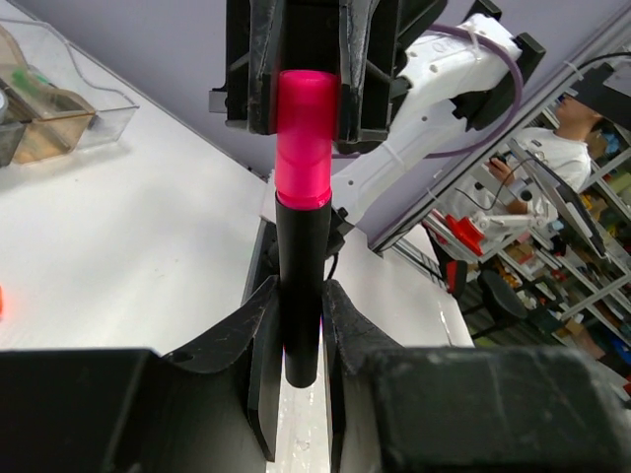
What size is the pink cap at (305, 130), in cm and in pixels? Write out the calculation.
True size ≈ 3.5 cm
Edge pixels: (303, 209), (308, 71)
Size in pixels = √((308 - 303)² + (209 - 71)²) = 138 px
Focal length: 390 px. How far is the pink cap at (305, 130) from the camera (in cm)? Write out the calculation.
Distance = focal length · true size / size in pixels = 390 · 3.5 / 138 = 9.9 cm
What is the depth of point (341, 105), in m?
0.09
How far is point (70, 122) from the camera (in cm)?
42.6
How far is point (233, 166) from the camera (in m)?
0.73
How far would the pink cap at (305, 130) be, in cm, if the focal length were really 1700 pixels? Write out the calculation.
Distance = focal length · true size / size in pixels = 1700 · 3.5 / 138 = 43.1 cm
